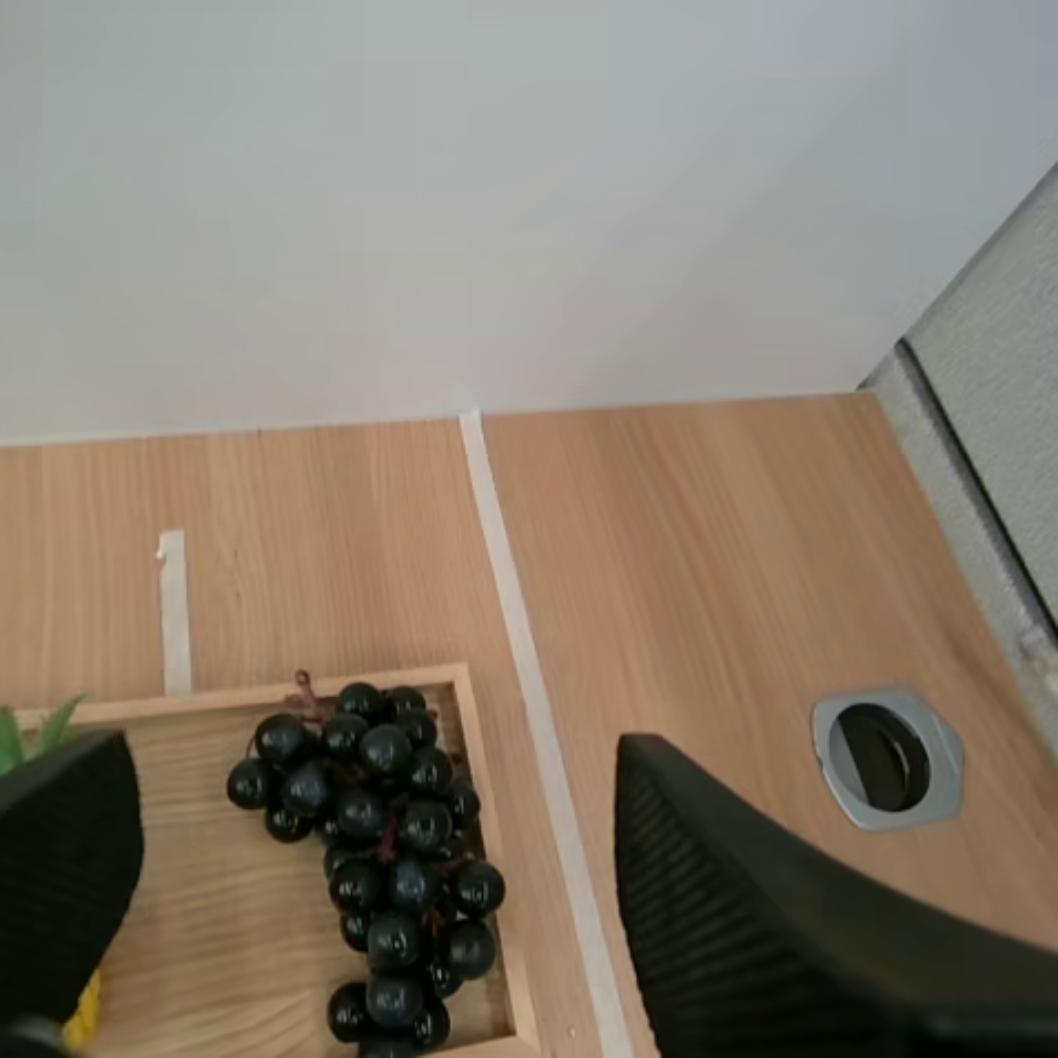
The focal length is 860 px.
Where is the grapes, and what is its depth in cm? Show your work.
Pixel: (369, 846)
Endpoints: (300, 675), (445, 1001)
Span in the image = sqrt((445 - 300)^2 + (1001 - 675)^2) = 357 px
True span ≈ 14.2 cm
Depth = focal length * true span / span in the image = 860 * 14.2 / 357 = 34.2 cm
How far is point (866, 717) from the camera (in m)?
0.441
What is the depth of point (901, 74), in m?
0.336
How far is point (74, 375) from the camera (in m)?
0.401
